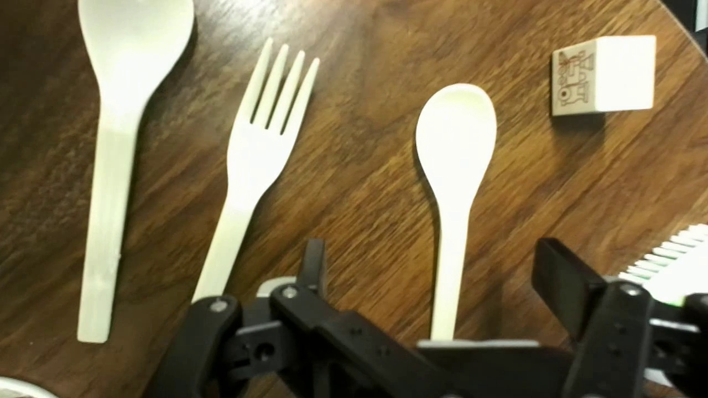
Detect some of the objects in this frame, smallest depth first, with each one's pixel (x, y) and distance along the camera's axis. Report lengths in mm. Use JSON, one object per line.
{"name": "cream plastic spoon", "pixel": [132, 46], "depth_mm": 147}
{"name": "cream plastic fork", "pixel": [262, 139], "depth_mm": 165}
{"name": "white wooden block", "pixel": [603, 74], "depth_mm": 174}
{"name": "cream plastic spoon", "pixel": [456, 136], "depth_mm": 186}
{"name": "white brush", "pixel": [676, 269], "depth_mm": 210}

